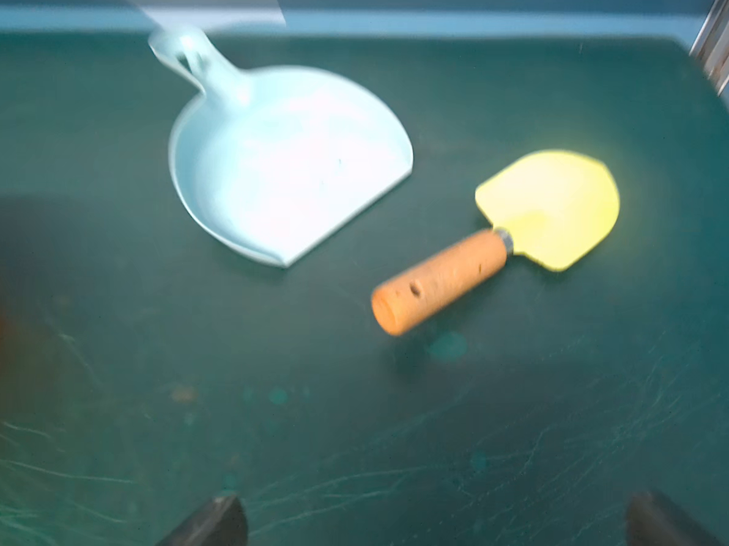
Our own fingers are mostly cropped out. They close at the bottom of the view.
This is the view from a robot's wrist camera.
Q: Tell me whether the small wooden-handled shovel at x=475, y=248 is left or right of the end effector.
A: right
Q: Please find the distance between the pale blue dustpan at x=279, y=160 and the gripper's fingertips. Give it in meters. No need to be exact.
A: 0.25 m
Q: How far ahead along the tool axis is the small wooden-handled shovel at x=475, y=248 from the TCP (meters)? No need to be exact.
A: 0.16 m
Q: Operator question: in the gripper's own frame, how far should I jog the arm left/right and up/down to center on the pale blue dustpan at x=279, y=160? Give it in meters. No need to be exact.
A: 0.10 m to the left / 0.04 m up
